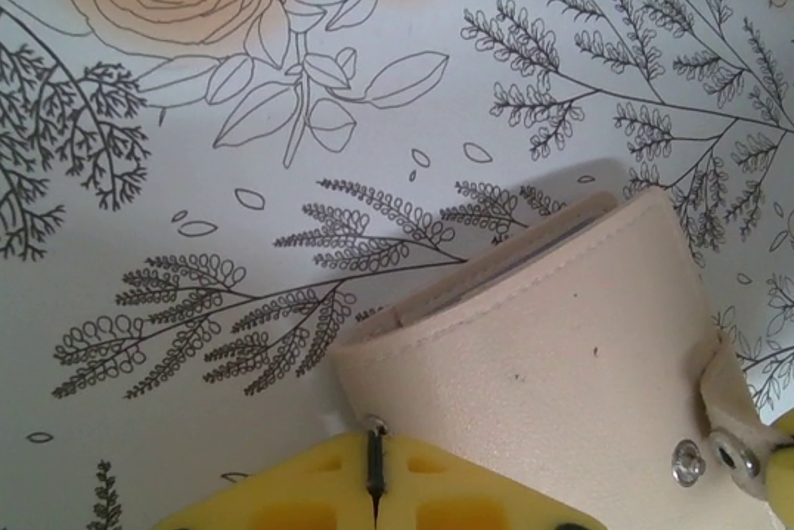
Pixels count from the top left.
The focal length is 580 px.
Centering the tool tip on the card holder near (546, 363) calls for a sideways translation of 0.031 metres right.
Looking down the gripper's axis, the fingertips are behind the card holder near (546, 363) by 0.015 metres.
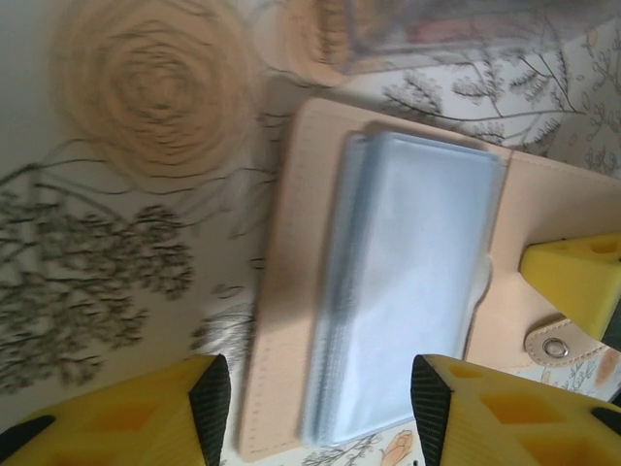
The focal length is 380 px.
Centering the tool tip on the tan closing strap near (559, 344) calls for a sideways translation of 0.116 metres right.
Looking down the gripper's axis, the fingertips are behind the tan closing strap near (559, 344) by 0.069 metres.
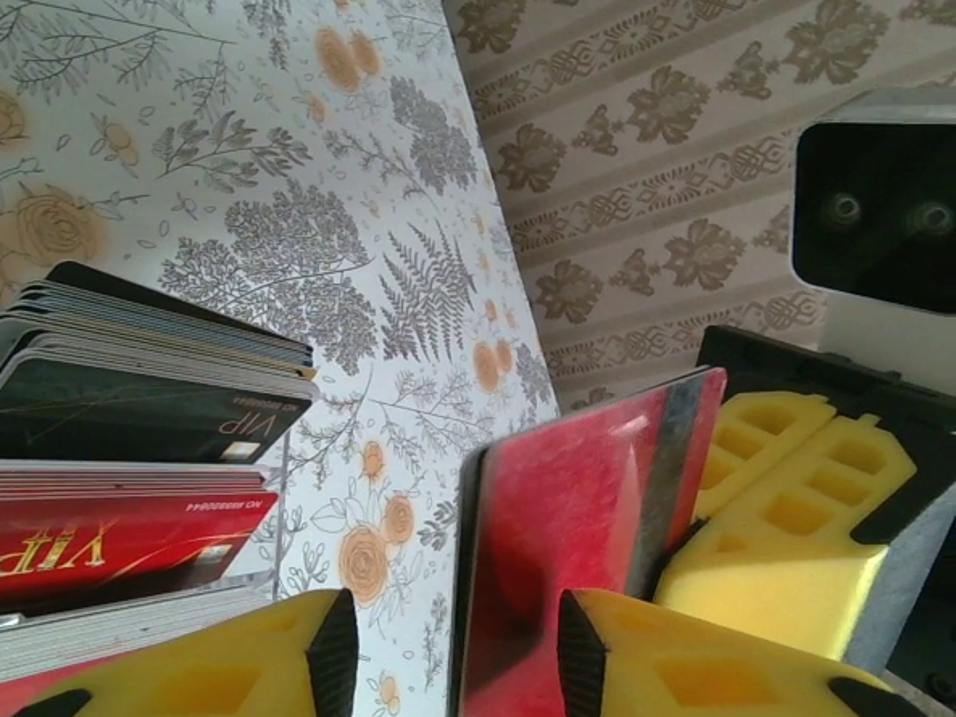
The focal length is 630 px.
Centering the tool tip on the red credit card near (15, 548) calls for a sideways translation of 0.099 metres left.
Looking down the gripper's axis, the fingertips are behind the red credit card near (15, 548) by 0.041 metres.
